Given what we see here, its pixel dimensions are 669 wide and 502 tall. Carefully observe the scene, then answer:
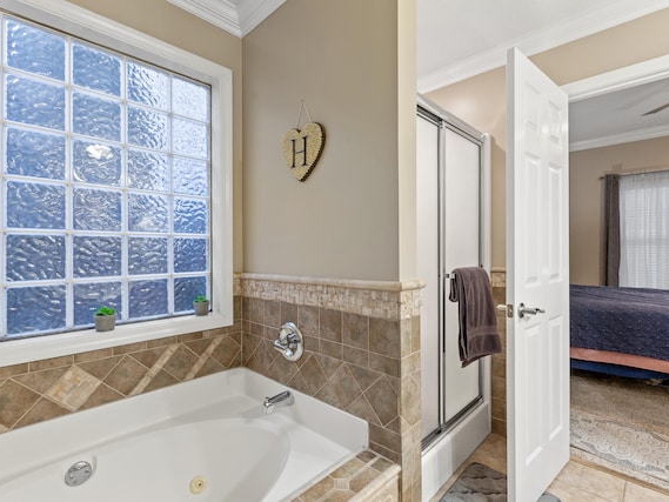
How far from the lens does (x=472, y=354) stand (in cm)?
185

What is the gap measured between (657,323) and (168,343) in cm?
362

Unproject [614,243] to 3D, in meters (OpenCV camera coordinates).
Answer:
(3.85, -0.10, 5.03)

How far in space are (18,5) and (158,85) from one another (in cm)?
55

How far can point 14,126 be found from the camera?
53.2 inches

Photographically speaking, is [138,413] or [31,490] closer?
[31,490]

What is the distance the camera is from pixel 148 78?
1.72m

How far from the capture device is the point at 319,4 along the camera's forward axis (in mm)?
1553

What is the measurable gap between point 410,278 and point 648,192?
534 centimetres

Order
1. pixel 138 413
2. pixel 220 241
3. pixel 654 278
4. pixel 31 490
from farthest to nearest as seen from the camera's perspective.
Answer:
1. pixel 654 278
2. pixel 220 241
3. pixel 138 413
4. pixel 31 490

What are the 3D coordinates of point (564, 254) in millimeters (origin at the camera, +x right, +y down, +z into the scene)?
(1257, 19, 1985)

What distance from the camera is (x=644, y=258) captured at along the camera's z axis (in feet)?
16.1

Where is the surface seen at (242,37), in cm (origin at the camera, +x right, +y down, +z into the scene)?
(-51, -118, 195)

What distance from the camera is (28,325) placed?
1.39m

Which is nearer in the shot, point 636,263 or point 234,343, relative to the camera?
point 234,343

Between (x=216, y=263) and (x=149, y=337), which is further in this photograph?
(x=216, y=263)

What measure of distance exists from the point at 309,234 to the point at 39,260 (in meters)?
1.11

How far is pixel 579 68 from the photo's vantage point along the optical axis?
211 cm

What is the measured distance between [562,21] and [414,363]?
215 centimetres

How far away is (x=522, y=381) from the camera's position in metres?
1.58

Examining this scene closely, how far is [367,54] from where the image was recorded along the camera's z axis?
1.38 metres

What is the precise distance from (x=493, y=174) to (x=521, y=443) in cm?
158

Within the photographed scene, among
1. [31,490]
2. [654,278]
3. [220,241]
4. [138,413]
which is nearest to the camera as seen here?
[31,490]
